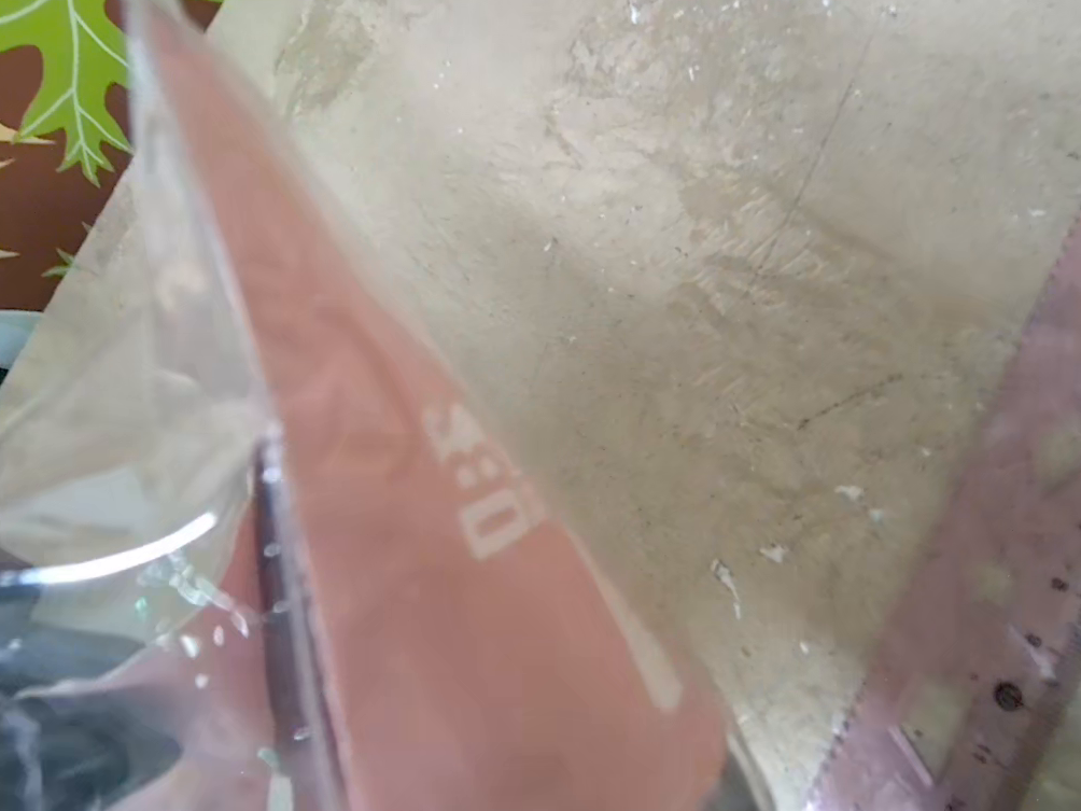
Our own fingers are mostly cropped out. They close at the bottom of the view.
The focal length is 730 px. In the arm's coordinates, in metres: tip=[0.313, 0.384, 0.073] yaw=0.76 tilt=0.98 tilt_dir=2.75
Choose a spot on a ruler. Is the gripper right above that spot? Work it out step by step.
Ruler: pixel (995, 624)
Going straight down, the gripper lands at: (784, 773)
Gap right in the image: about 0.042 m
Gap up in the image: about 0.024 m
Image right, in the arm's axes = (cos(yaw), sin(yaw)) = (cos(0.76), sin(0.76)) = (0.725, 0.689)
Image up, in the arm's axes = (-sin(yaw), cos(yaw)) = (-0.689, 0.725)
Move = gap right * image right + gap up * image up = 0.042 * (0.725, 0.689) + 0.024 * (-0.689, 0.725) = (0.014, 0.046) m
New position = tip + move = (0.313, 0.384) + (0.014, 0.046) = (0.327, 0.430) m
Distance to move = sqrt(0.014^2 + 0.046^2) = 0.048 m
Lined up (within 0.02 m)? 0.048 >= 0.02, so no
